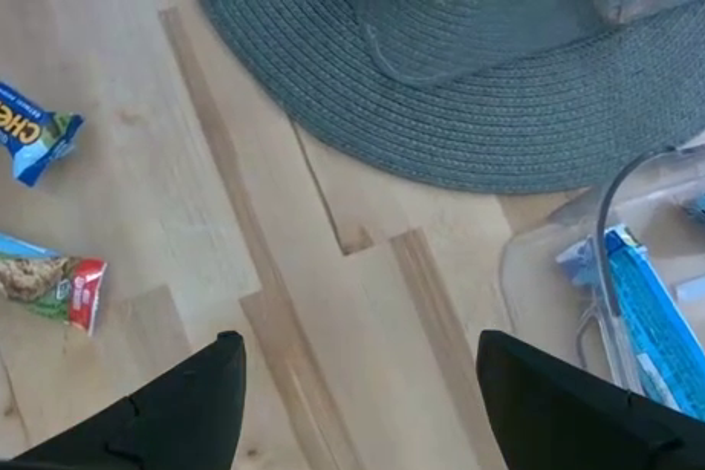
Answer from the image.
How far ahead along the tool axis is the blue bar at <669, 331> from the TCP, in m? about 0.120 m
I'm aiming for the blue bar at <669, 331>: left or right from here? right
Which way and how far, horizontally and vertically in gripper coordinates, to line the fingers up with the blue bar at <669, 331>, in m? right 0.155 m, down 0.054 m
